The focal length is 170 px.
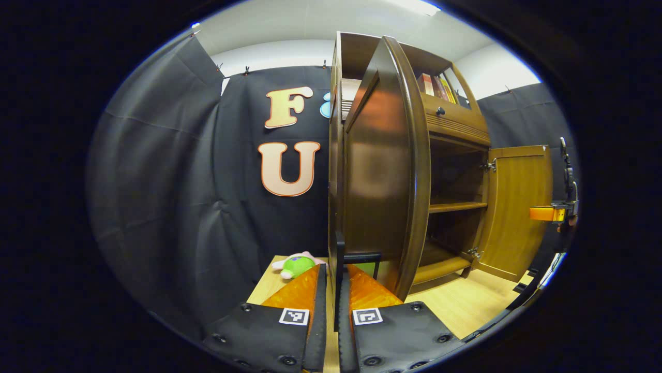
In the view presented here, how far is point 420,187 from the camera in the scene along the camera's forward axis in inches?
5.01

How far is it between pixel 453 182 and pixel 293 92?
0.989 m

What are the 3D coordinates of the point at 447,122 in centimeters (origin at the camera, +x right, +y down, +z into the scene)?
(34.1, -22.2, 35.5)

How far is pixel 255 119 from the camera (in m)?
0.794

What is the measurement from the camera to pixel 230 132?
76.6 centimetres

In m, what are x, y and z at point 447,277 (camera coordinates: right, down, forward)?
(0.483, 0.412, 0.459)

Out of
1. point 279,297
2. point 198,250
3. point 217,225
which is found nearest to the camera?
point 279,297

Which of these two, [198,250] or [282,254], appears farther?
[282,254]

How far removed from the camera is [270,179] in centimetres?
81.2

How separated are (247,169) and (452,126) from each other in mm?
948

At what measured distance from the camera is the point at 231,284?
2.214 ft

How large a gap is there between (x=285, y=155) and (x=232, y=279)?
2.803 ft

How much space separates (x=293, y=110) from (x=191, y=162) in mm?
616

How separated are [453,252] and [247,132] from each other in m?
1.271

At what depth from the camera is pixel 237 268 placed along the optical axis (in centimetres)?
74.7

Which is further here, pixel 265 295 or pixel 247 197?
pixel 247 197

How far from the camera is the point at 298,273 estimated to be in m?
0.530

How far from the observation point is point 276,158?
802 mm

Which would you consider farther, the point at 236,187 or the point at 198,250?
the point at 236,187

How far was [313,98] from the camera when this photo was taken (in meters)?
0.798

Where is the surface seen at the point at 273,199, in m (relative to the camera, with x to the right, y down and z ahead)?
(-0.300, 0.063, 0.837)

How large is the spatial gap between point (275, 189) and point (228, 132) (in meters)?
0.471

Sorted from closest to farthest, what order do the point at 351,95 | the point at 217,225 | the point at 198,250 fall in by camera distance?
the point at 351,95
the point at 198,250
the point at 217,225
